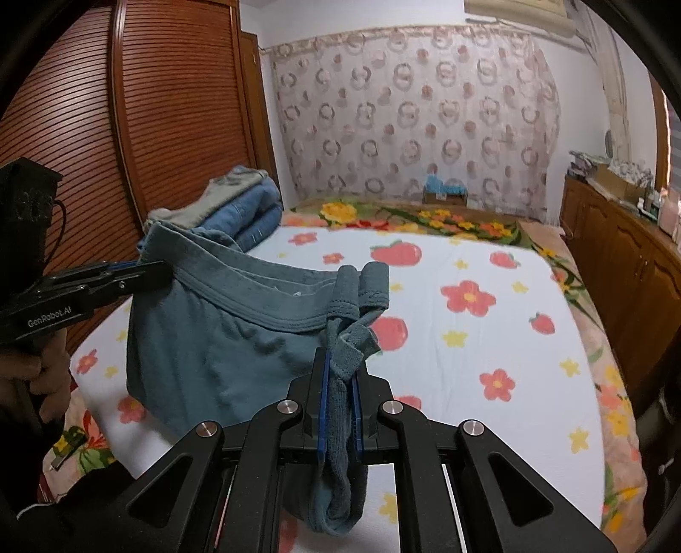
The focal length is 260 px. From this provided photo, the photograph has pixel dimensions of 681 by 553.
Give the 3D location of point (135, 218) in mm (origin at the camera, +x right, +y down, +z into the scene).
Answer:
(-667, -241, 666)

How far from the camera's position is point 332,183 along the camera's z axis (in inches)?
80.46

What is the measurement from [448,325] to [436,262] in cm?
11.2

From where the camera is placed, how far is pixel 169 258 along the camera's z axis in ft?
0.54

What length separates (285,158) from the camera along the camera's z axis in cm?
201.8

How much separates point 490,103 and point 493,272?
5.894 ft

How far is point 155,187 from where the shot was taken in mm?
683

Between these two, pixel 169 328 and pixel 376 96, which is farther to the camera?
pixel 376 96

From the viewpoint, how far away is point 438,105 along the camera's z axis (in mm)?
1447

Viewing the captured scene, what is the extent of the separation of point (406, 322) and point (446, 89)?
6.176 feet

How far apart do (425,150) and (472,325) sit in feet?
5.99

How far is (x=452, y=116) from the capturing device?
146.0 cm

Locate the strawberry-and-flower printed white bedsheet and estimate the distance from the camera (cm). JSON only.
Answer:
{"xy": [468, 349], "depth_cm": 21.2}

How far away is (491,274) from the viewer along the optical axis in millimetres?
294

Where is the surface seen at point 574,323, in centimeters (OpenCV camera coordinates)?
(24.4, 3.2, 21.1)

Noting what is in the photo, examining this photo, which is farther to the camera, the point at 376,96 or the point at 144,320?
the point at 376,96

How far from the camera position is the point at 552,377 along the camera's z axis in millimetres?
171
